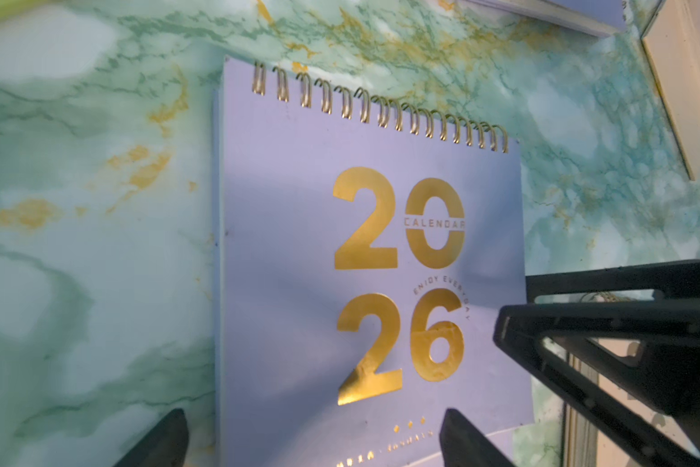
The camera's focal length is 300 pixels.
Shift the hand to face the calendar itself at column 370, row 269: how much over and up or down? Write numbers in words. right two centimetres; up three centimetres
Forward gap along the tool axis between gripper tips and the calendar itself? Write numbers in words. four centimetres
